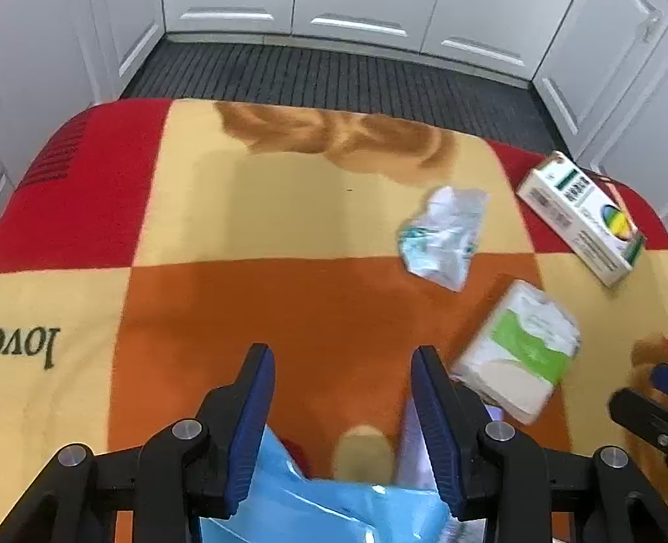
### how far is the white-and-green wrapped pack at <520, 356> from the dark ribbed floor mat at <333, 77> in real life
118.7 cm

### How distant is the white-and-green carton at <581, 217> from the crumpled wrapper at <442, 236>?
11.8 cm

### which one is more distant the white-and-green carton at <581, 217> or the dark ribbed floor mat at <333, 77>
the dark ribbed floor mat

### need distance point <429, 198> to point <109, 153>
23.0 cm

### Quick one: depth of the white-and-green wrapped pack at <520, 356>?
18.8 cm

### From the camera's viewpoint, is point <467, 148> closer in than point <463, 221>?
no

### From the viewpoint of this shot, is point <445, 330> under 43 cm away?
yes

